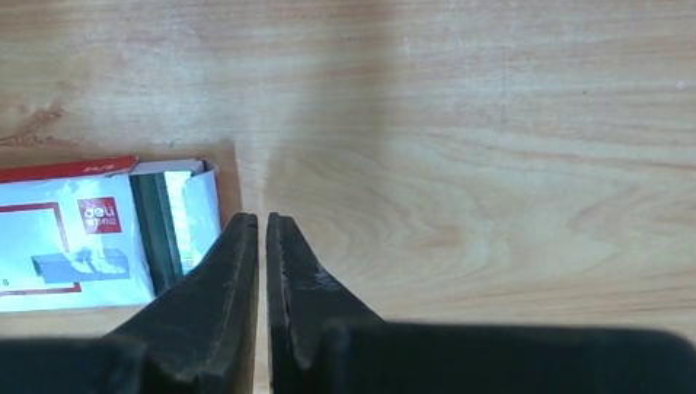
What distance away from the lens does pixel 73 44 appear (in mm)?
145

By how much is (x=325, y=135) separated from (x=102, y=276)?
0.229 feet

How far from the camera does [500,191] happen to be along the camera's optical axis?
0.16 meters

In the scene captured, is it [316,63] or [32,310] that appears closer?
[316,63]

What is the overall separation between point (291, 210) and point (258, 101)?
0.03 metres

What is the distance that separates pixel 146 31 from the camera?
0.14 m

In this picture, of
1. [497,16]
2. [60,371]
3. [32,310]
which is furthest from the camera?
[32,310]

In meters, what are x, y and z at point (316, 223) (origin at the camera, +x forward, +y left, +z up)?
(0.165, 0.009, -0.007)

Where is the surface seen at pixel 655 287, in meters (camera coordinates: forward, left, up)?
(0.170, -0.076, -0.022)

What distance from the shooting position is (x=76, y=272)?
0.16 m

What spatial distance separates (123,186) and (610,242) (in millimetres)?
122

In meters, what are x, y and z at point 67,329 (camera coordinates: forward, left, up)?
(0.181, 0.085, -0.040)

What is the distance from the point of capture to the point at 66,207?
15.1cm

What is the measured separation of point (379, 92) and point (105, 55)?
6.8 centimetres

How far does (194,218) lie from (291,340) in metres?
0.08

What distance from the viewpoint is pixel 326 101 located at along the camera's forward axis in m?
0.15

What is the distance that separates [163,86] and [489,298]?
3.98 inches

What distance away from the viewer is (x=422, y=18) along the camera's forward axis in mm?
143

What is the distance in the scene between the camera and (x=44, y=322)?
0.589ft

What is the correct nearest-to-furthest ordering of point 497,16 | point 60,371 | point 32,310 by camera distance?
point 60,371
point 497,16
point 32,310

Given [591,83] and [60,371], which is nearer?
[60,371]

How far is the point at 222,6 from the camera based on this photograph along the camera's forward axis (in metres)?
0.14
